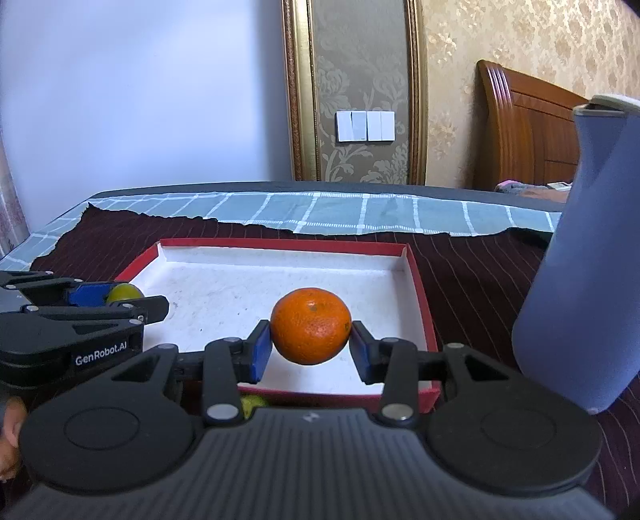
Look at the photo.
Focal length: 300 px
Do you know how wide the orange at x=310, y=318 is (mm)? 37
Pick the farther one: the green fruit at x=123, y=291 or the orange at x=310, y=318. green fruit
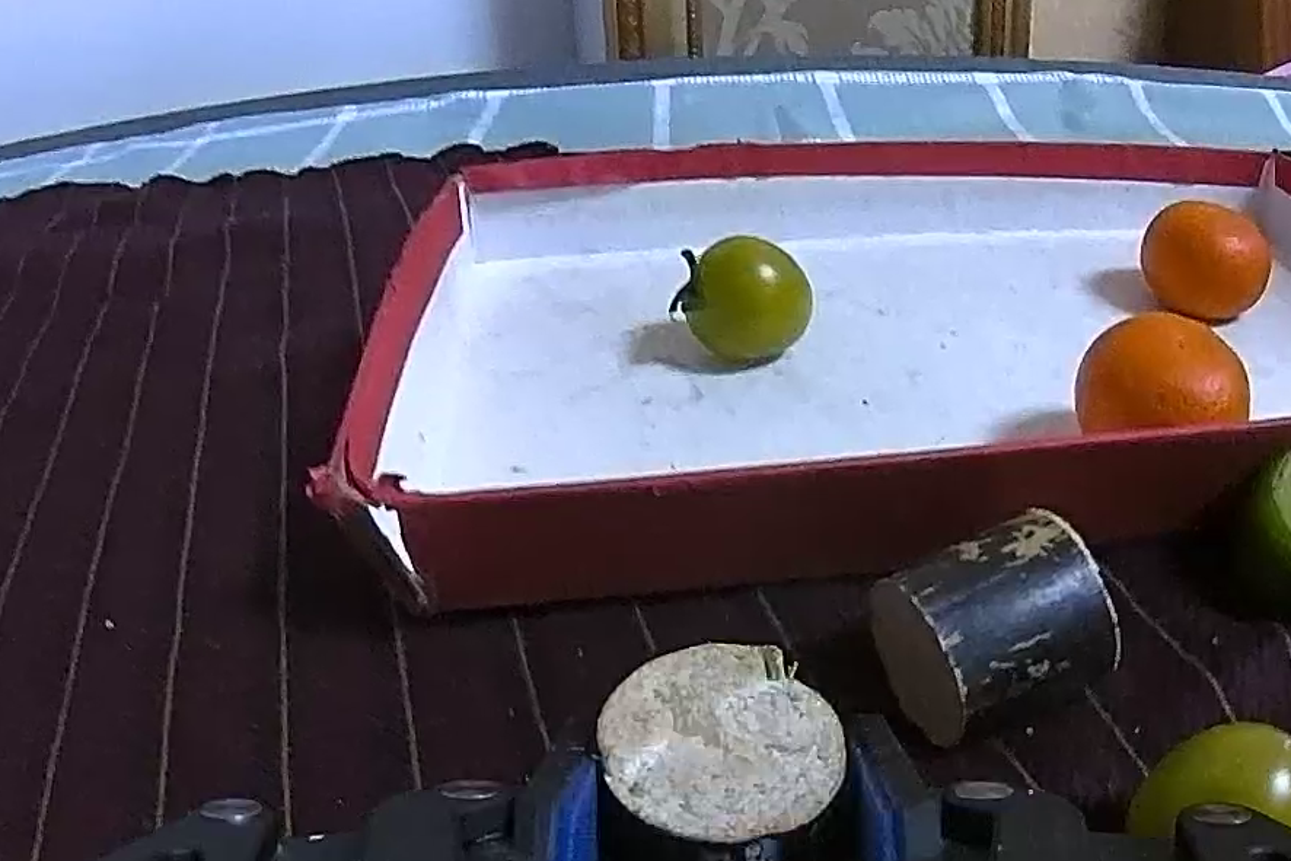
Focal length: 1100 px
Do you know how wide the green tomato at x=748, y=306 is (mm)? 34
Pick the farther one: the green tomato at x=748, y=306 or the green fruit at x=1249, y=767. green tomato
